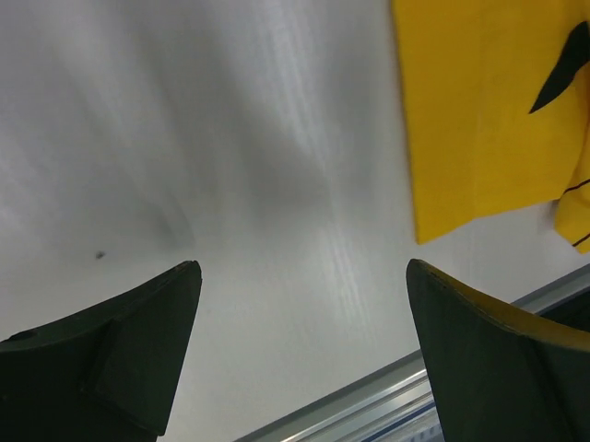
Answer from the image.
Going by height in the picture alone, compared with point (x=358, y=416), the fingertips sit higher.
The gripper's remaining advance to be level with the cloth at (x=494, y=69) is 0.08 m.
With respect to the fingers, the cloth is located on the right.
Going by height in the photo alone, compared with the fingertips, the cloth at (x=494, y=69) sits higher.
